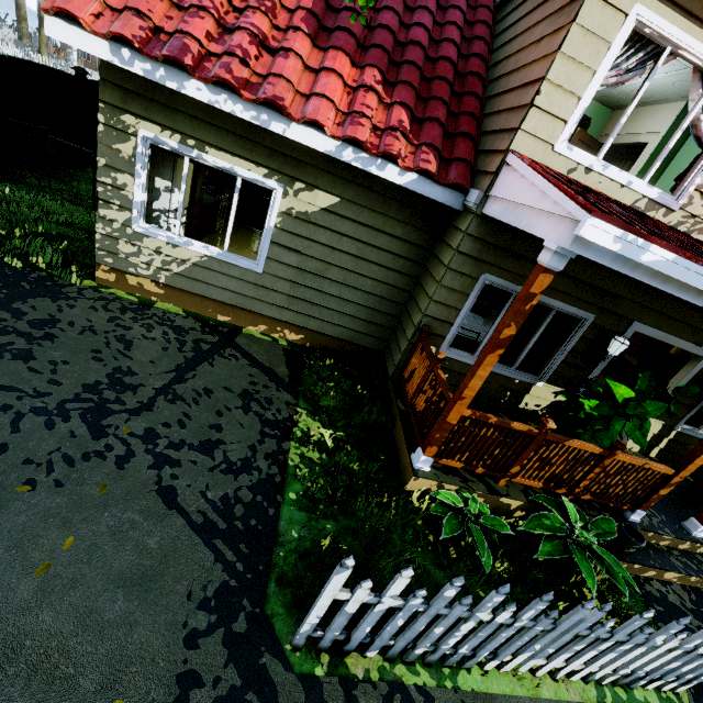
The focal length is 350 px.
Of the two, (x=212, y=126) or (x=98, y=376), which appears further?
(x=212, y=126)

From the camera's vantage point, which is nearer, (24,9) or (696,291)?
(696,291)

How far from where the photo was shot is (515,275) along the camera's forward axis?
5016 mm

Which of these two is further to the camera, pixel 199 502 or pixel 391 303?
pixel 391 303

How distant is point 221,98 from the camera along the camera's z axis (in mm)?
4207

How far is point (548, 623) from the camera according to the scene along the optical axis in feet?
8.82

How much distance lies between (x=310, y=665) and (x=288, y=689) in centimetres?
22

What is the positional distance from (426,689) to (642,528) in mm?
3948

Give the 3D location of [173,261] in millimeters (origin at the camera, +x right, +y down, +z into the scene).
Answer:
(-2856, -1433, 5625)

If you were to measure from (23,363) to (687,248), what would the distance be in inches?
264

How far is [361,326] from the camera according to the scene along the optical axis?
20.7 ft

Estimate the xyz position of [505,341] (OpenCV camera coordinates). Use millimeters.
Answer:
(1502, -102, 3420)

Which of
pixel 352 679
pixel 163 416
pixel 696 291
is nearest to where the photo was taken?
pixel 352 679

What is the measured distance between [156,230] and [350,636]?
5714 mm

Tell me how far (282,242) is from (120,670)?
5012mm

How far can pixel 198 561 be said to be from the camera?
2955mm

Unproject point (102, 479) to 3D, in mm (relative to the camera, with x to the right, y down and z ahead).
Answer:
(-2273, 1169, 3211)

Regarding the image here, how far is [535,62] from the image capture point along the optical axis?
13.8 feet

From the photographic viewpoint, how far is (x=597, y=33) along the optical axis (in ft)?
12.2

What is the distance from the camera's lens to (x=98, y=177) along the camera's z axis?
196 inches

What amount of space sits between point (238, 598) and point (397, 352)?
3986 mm

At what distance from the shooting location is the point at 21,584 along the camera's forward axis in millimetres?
2457

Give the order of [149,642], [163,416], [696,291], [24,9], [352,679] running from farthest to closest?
[24,9] → [163,416] → [696,291] → [352,679] → [149,642]
